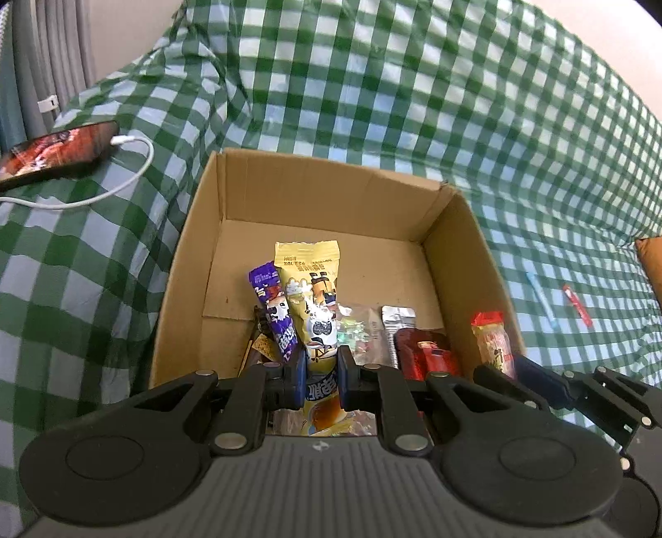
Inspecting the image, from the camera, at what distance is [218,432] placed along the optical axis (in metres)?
0.06

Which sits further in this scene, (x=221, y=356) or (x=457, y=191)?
(x=457, y=191)

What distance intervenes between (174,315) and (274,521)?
182 millimetres

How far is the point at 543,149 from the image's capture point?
19.08 inches

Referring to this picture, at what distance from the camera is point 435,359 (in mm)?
279

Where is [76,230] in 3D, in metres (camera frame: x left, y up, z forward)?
(0.187, 0.035, 0.176)

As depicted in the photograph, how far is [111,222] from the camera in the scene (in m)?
0.21

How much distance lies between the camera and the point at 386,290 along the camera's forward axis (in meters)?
0.35

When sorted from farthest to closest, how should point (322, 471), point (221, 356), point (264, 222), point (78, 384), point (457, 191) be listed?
point (264, 222)
point (457, 191)
point (221, 356)
point (78, 384)
point (322, 471)

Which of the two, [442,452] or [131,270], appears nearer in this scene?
[442,452]

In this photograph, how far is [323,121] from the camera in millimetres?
480

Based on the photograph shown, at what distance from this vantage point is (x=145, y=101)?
27.6 centimetres

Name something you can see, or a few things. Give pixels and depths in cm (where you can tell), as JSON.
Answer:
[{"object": "phone", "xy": [53, 149]}, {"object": "open cardboard box", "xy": [323, 194], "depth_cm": 33.3}, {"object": "purple packet", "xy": [275, 315], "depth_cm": 24.9}, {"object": "silver packet", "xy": [391, 332], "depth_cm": 30.9}, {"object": "white cable", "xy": [125, 185]}, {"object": "yellow snack packet", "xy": [311, 289], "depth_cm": 14.0}]

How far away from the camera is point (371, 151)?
51.7 cm

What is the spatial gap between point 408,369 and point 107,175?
330mm

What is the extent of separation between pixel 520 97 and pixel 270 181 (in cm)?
50.7

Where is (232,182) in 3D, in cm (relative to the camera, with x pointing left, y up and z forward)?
(9.8, 10.1, 31.0)

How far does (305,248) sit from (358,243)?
0.24 meters
